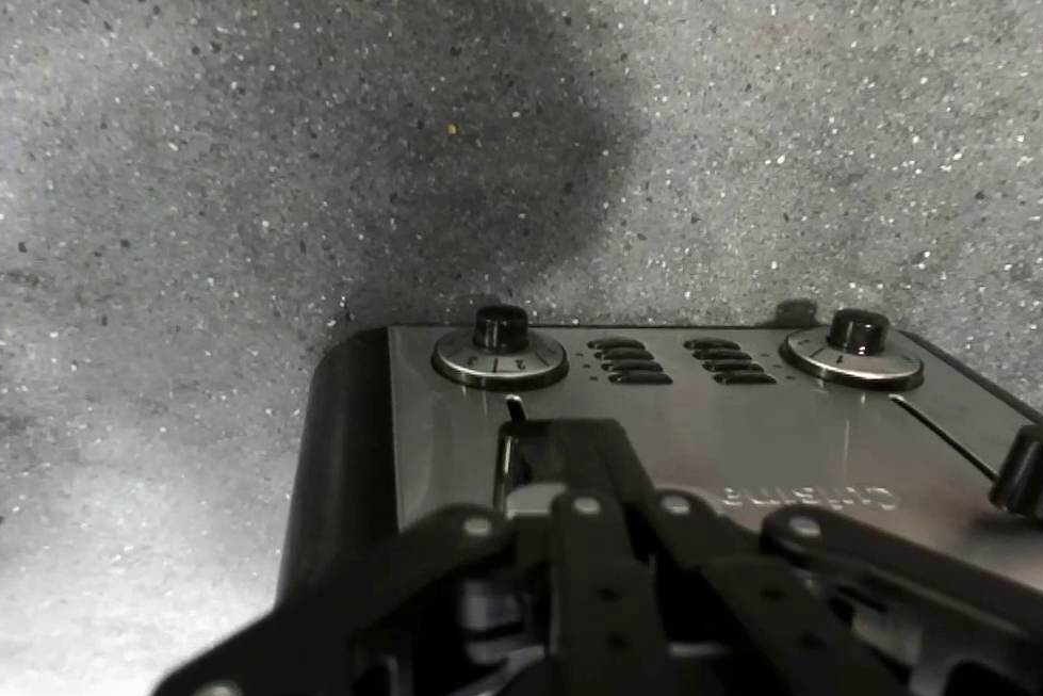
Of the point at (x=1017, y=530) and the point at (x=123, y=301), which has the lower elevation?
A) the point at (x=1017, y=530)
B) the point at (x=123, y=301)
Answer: B
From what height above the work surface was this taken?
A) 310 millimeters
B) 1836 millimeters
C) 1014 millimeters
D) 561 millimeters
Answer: A
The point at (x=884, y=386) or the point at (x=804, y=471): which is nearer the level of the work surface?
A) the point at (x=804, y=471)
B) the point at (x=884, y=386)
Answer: B
